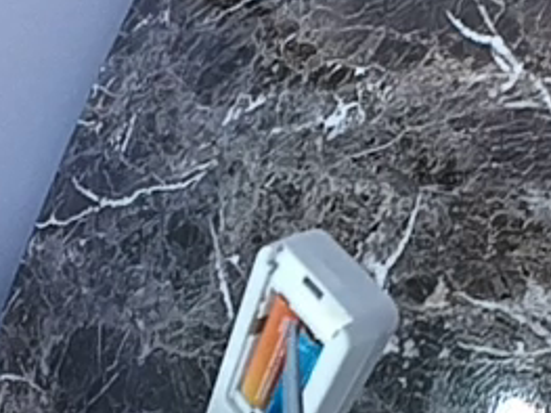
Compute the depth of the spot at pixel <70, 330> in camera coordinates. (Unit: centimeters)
About 58.6 cm.
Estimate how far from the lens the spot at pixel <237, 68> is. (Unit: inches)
It's roughly 22.2 in from the lens.
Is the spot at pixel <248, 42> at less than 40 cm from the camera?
No.
